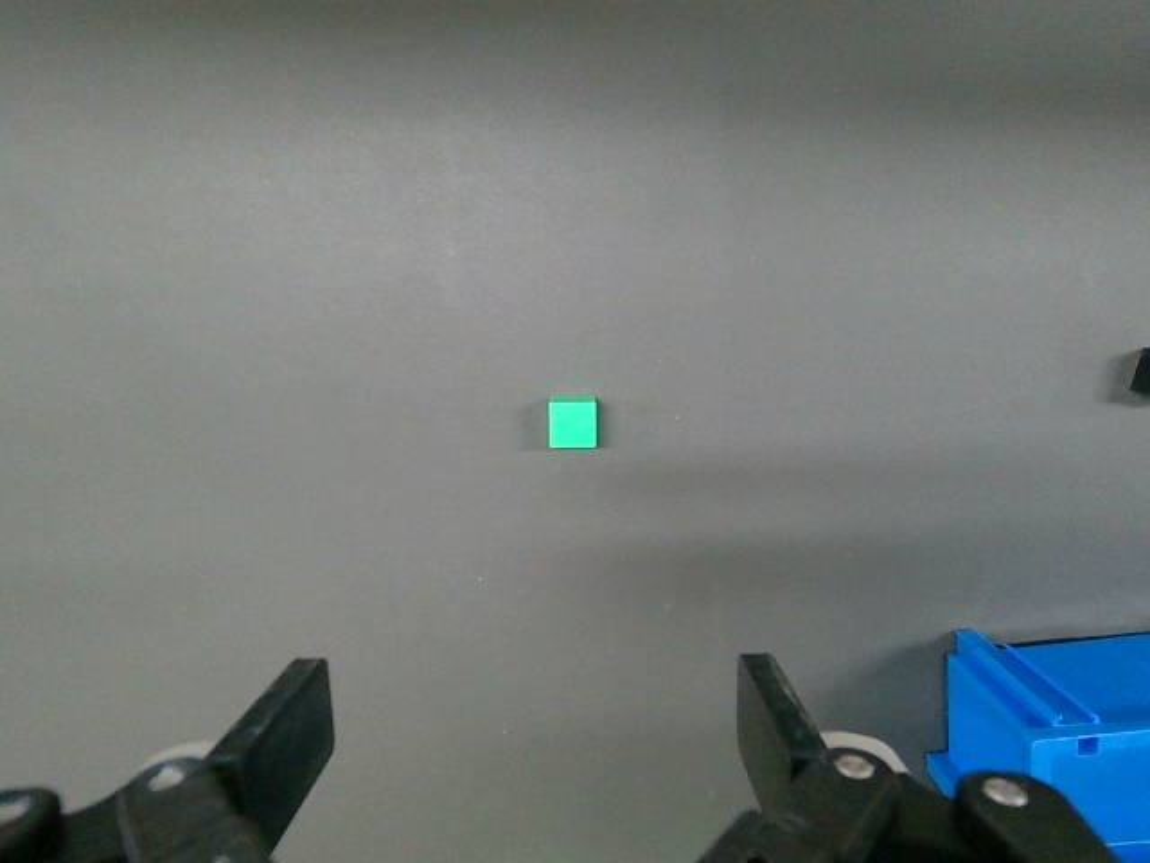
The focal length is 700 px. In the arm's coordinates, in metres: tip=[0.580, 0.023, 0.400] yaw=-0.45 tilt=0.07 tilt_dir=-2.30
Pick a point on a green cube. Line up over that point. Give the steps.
Green cube: pixel (572, 414)
Spot straight below the gripper: (577, 442)
Gap right in the image ≈ -0.003 m
Gap up in the image ≈ 0.022 m
Image right, in the arm's axes = (cos(yaw), sin(yaw)) = (cos(-0.45), sin(-0.45)) = (0.900, -0.435)
Image up, in the arm's axes = (-sin(yaw), cos(yaw)) = (0.435, 0.900)
Move = gap right × image right + gap up × image up = -0.003 × (0.900, -0.435) + 0.022 × (0.435, 0.900) = (0.007, 0.021) m
Goal = tip + move = (0.580, 0.023) + (0.007, 0.021) = (0.587, 0.044) m
Length of the move = √(0.007² + 0.021²) = 0.022 m
Lined up before moving (within 0.02 m)? 0.022 ≥ 0.02, so no
